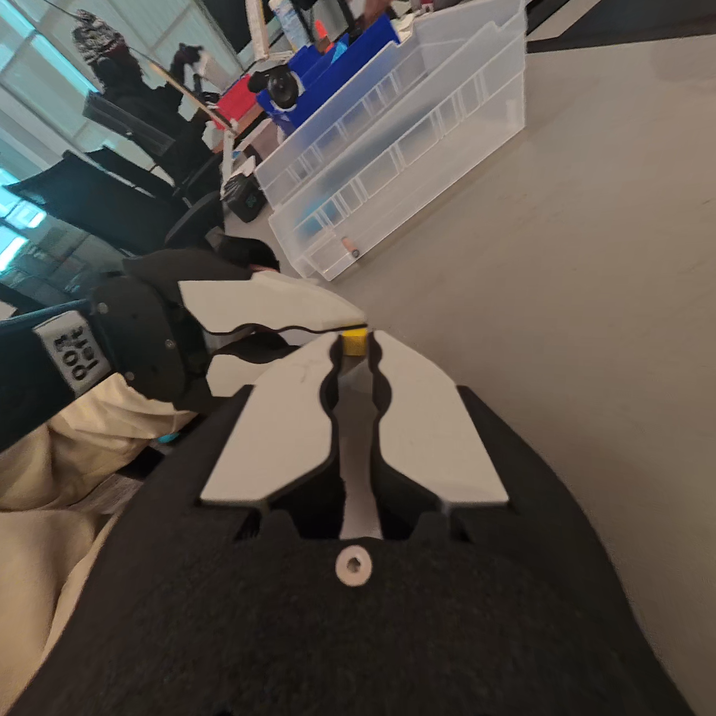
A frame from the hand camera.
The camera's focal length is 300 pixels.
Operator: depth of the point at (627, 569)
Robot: Roughly 12.6 cm.
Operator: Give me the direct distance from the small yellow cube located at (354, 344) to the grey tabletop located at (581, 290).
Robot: It's about 16.4 cm.
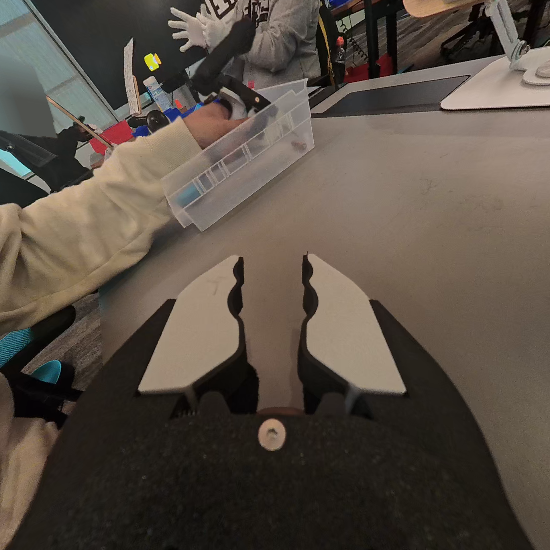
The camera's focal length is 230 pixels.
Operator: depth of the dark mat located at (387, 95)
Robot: Roughly 46.4 cm.
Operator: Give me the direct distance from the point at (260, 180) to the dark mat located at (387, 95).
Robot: It's about 32.2 cm.
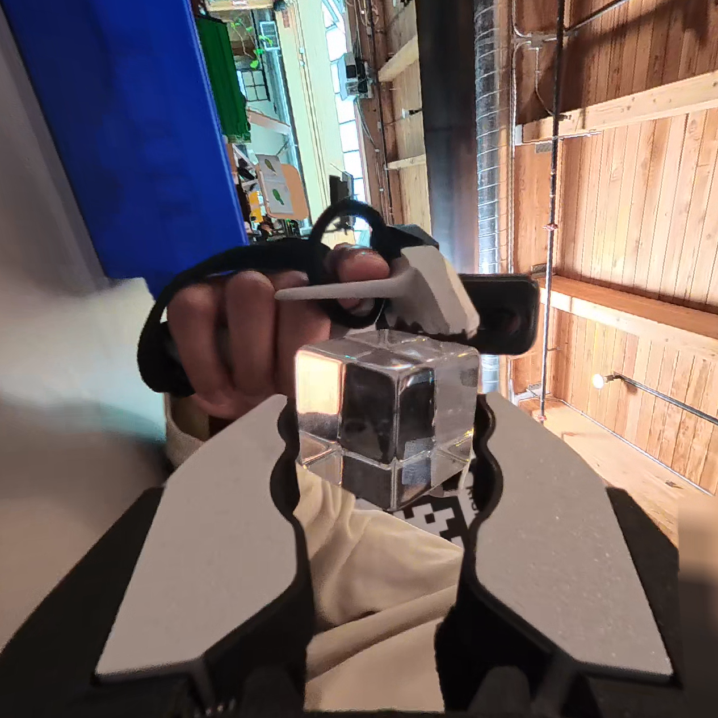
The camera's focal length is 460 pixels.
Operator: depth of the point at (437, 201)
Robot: Roughly 444.9 cm.
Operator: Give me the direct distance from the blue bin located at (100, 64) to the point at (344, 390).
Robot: It's about 32.4 cm.
